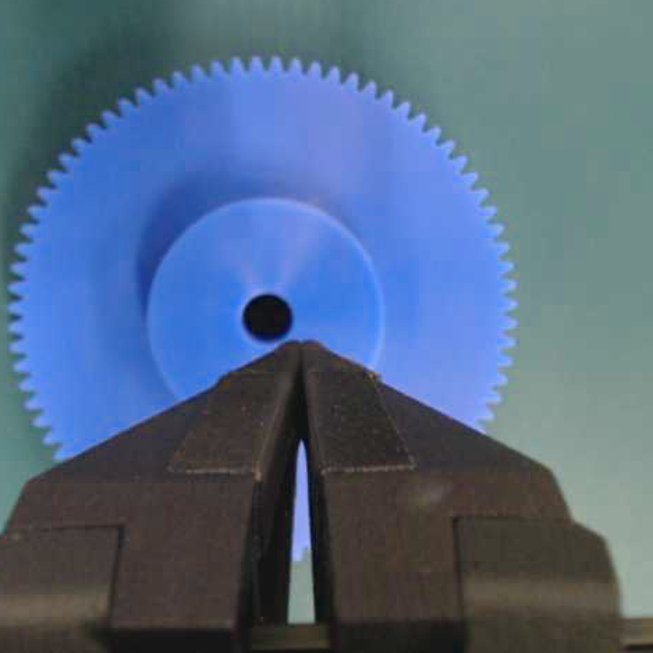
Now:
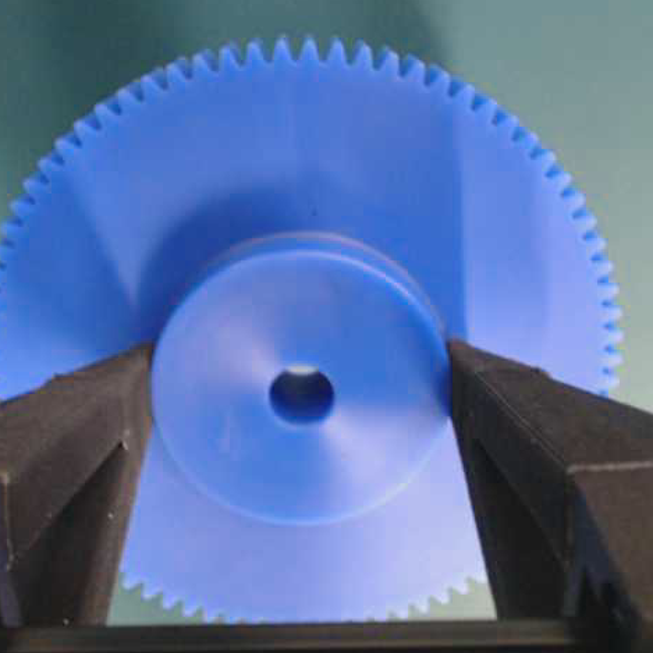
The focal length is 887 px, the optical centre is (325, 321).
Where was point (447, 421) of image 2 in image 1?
moved
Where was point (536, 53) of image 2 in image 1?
[499, 21]
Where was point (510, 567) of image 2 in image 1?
on the gripper
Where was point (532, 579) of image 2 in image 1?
on the gripper
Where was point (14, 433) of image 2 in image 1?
on the gripper
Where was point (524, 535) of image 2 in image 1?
on the gripper
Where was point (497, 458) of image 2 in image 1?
on the gripper
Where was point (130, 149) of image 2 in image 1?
out of view
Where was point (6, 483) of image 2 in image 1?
on the gripper
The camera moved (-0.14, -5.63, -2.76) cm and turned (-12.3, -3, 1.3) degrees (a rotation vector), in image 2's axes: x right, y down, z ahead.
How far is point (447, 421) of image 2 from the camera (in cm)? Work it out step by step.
Same point in image 1: it moved, so can't triangulate
Depth ≈ 15.2 cm
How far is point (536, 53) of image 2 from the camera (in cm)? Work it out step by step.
Same point in image 1: (499, 21)
Lens distortion: small
Without the rotation = (499, 21) rotated by (12.3, 3, -1.3) degrees = (559, -222)
Disparity in y = -222 − 53 = -275 px
Pixels from centre = -222 − 321 = -543 px
Depth = (focal length × move down − pixels from centre × move ahead) / disparity = (887 × (-5.63) − (-543) × (-2.76)) / (-275) = (-4993.81 − 1498.68) / (-275) = -6492.49 / (-275) = 23.6 cm
